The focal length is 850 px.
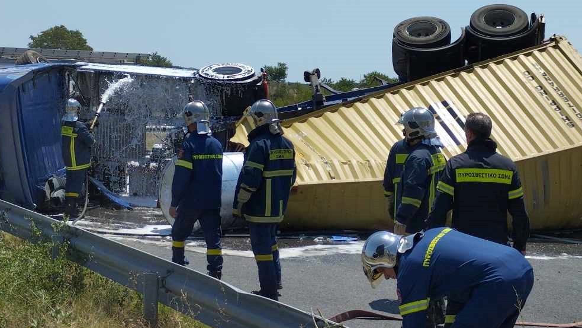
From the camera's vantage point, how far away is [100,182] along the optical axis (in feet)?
45.5

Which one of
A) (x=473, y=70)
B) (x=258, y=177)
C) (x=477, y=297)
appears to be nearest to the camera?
(x=477, y=297)

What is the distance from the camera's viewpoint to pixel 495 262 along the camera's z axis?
4.08 m

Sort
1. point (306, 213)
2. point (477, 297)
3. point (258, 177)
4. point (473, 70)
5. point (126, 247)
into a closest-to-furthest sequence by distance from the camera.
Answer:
point (477, 297) < point (126, 247) < point (258, 177) < point (306, 213) < point (473, 70)

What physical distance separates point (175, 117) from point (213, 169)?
6.60 m

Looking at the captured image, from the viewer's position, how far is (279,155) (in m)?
7.21

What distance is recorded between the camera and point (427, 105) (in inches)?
498

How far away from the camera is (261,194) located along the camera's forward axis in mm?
7168

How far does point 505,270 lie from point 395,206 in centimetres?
325

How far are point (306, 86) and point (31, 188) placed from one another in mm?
22344

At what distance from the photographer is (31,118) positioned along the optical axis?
12.9 m

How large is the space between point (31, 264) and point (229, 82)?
7.83 m

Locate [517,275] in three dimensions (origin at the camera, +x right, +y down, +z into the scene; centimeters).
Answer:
(109, 54, 407)

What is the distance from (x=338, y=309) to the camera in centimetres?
746

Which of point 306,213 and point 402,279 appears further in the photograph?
point 306,213

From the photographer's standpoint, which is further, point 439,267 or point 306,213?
point 306,213

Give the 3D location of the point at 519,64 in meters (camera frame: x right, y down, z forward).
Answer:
(3.65, -1.59, 13.33)

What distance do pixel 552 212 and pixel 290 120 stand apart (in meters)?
4.00

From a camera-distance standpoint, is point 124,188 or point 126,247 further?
point 124,188

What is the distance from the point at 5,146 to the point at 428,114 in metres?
7.84

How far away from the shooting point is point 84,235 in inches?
254

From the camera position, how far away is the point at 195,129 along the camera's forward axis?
25.0 feet

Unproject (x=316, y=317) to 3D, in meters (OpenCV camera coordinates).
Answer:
(0.13, 0.74, 4.15)
